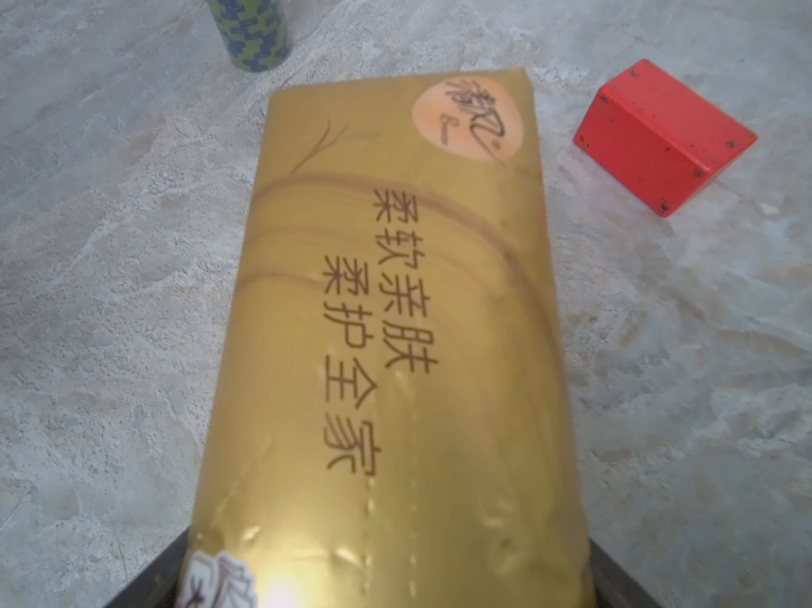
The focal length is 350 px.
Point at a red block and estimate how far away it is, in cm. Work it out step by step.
Pixel: (663, 135)
Endpoints: (603, 86), (711, 178)
Span in the image = sqrt((711 - 603)^2 + (178 - 86)^2) = 142 px
Physical span: about 5.8 cm
Depth = focal length * physical span / span in the image = 350 * 5.8 / 142 = 14.3 cm
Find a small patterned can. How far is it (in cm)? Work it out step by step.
Pixel: (250, 23)
Endpoints: (219, 30), (283, 14)
Span in the image = sqrt((283 - 219)^2 + (30 - 14)^2) = 66 px
Physical span: about 3.9 cm
Depth = focal length * physical span / span in the image = 350 * 3.9 / 66 = 20.7 cm
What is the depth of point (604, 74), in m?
0.204
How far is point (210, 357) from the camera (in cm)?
16.1
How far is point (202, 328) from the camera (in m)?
0.167
